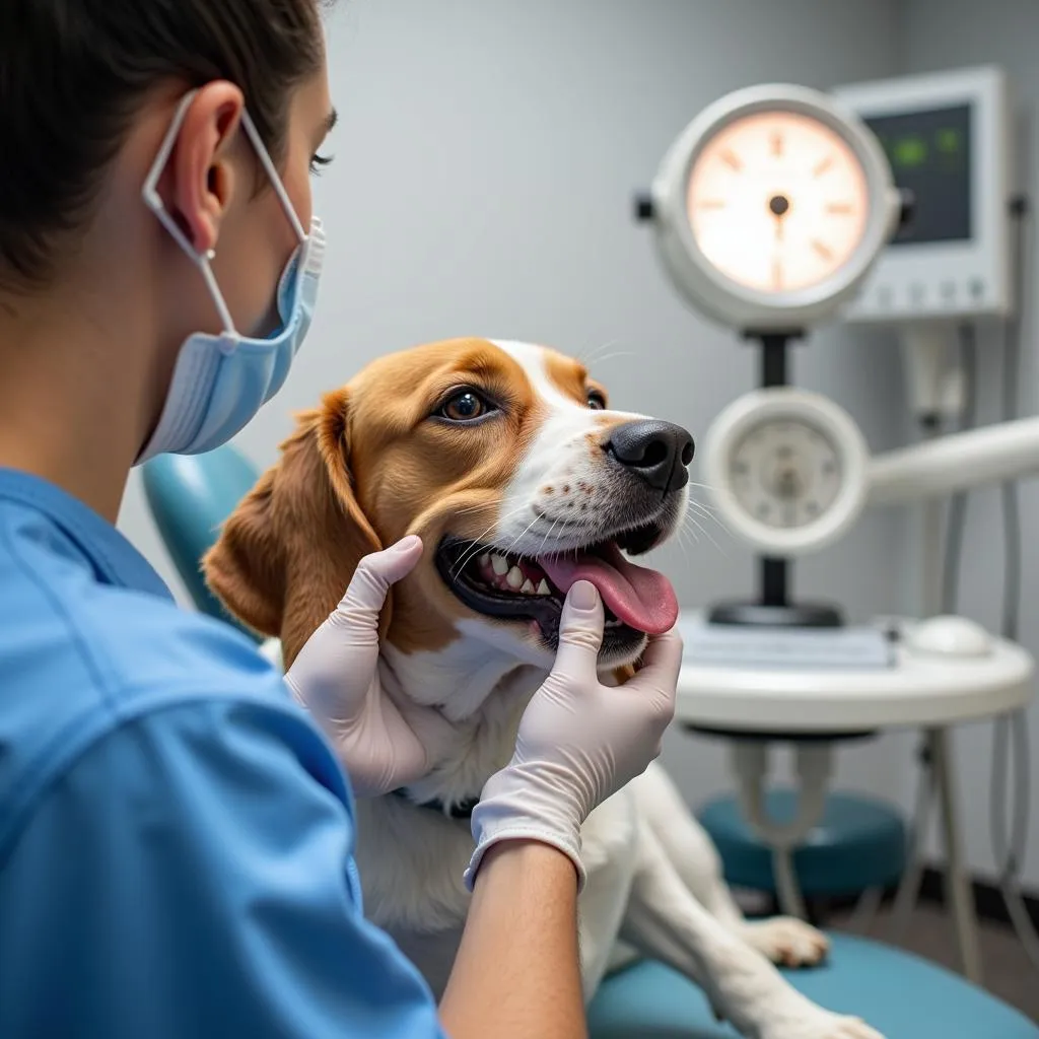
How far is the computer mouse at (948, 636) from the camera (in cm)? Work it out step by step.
Edge pixels: (904, 633), (992, 639)
Real span ≈ 12.3 cm
Apparent span = sqrt((992 - 904)^2 + (639 - 633)^2) = 88 px
Focal length ≈ 1160 px
Depth = focal length * real span / apparent span = 1160 * 12.3 / 88 = 162.1 cm
